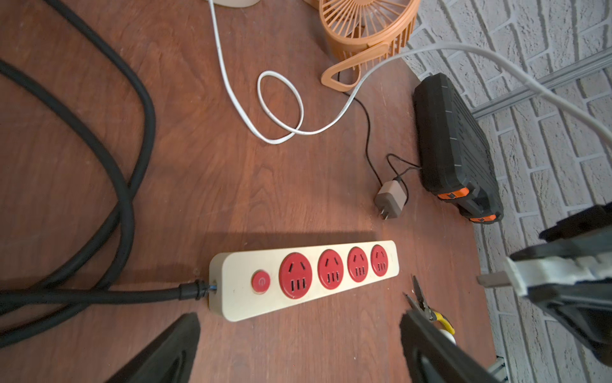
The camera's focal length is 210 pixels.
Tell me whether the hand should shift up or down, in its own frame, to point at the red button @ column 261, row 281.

Down

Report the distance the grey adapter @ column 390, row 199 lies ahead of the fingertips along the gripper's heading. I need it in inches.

Around 8.6 in

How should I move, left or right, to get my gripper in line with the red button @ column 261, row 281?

Left

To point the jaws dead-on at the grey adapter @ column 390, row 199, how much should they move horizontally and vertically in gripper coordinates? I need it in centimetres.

Right 13.2 cm / down 6.0 cm

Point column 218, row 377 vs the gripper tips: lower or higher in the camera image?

Lower

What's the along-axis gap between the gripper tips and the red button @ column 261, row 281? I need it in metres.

Around 0.056 m

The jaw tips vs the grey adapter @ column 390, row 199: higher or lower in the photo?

Lower

